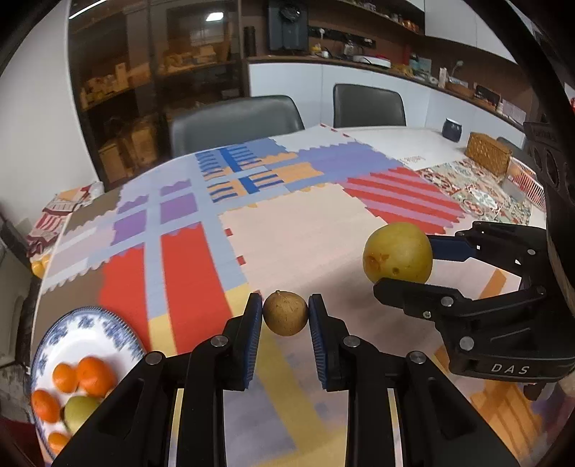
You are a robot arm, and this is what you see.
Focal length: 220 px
Which object lies further away from the lens, the large yellow citrus fruit @ x=398, y=257 or the spot @ x=452, y=129? Answer: spot @ x=452, y=129
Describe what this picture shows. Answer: A black gripper reaches over a table with a colourful pattern, with round fruit near it, chairs behind the table and shelves and counters in the background.
depth of the blue-and-white plate @ x=108, y=331
In m, please. Leave out the unit. Answer: 0.155
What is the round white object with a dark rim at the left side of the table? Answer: It is a plate.
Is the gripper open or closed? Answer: Partly open
